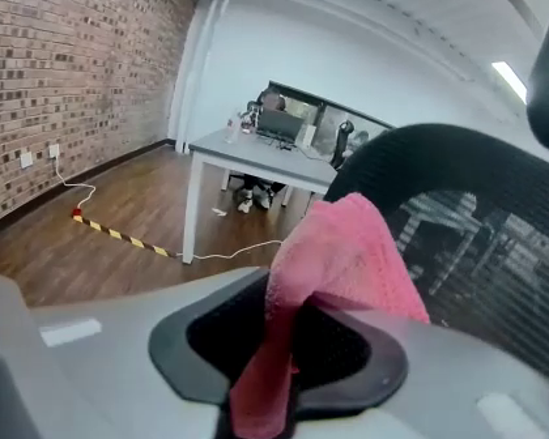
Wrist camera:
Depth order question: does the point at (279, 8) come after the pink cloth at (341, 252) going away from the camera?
Yes.
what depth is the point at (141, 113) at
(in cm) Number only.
180.4
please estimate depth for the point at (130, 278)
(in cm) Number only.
93.8
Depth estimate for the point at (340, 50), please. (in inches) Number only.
75.0
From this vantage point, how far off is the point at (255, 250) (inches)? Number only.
57.4
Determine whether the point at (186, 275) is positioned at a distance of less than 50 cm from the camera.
No.
